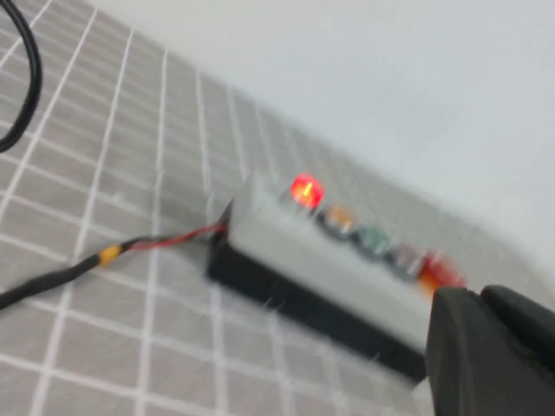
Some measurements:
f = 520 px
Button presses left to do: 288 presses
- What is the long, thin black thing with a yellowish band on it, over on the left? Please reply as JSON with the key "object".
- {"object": "cable"}
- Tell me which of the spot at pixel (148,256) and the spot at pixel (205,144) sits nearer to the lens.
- The spot at pixel (148,256).
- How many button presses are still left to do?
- There are 288 presses left to do.
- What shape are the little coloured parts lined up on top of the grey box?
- They look round.
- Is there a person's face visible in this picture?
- No, there isn't a face in view.
